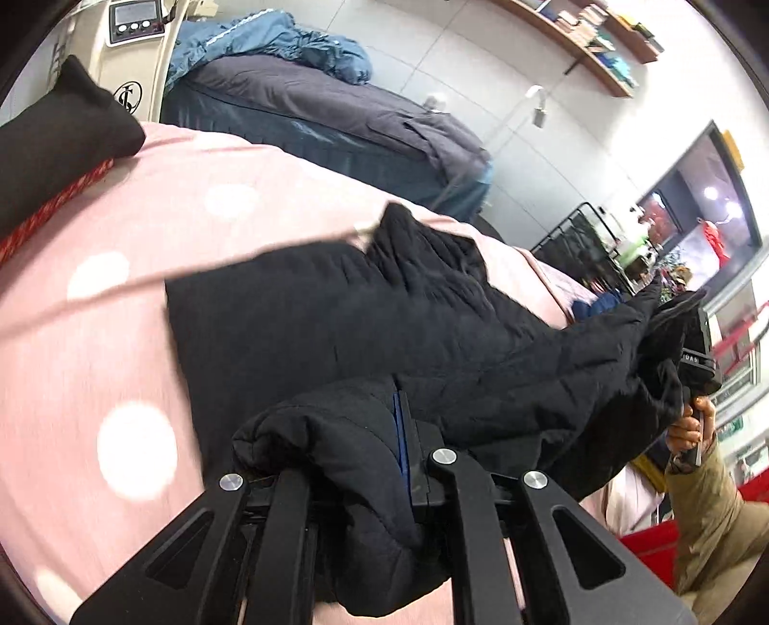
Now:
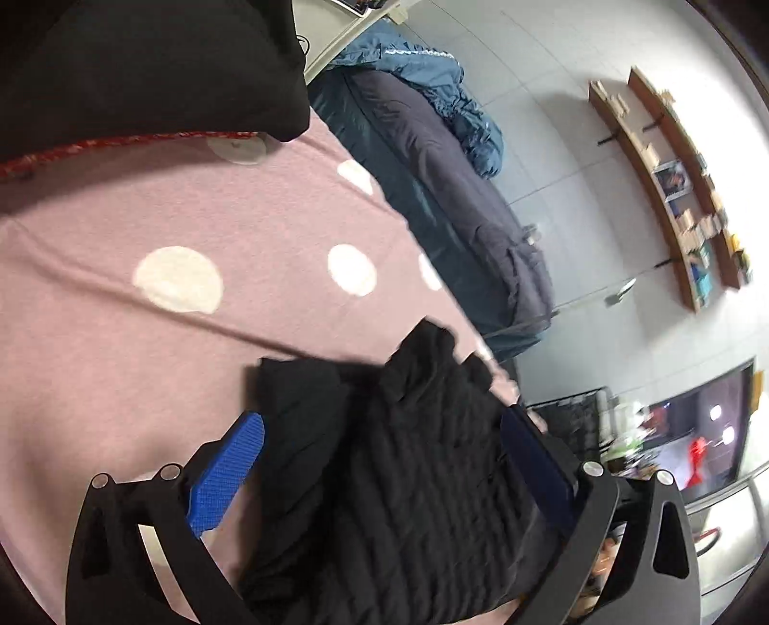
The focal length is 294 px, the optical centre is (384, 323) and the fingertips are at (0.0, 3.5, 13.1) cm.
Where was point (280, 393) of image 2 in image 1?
[182, 297]
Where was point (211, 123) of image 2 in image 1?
[74, 179]
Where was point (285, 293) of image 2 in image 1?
[176, 240]
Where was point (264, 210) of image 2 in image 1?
[141, 202]
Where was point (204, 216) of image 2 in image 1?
[100, 231]
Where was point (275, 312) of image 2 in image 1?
[171, 255]
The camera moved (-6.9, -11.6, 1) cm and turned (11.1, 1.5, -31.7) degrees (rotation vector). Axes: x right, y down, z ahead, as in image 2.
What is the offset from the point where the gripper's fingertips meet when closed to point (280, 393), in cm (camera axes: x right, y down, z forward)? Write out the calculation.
In image 1: (182, 297)
Lens distortion: too large to triangulate
Depth ≈ 18.5 cm
Right of the camera ≈ -7.0 cm
Down from the camera ≈ 4.8 cm
Offset = (right, down, depth) − fingertips = (-7.0, 4.8, 18.5) − (0.0, 3.5, 13.1) = (-7.0, 1.3, 5.4) cm
Would closing now pinch that exact spot? no
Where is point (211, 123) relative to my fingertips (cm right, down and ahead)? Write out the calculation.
In image 1: (74, 179)
Lens distortion: too large to triangulate
Depth ≈ 17.6 cm
Right of the camera ≈ -14.9 cm
Down from the camera ≈ -17.1 cm
Offset = (right, down, depth) − fingertips = (-14.9, -17.1, 17.6) − (0.0, 3.5, 13.1) = (-14.9, -20.6, 4.5) cm
Would closing now pinch that exact spot? no
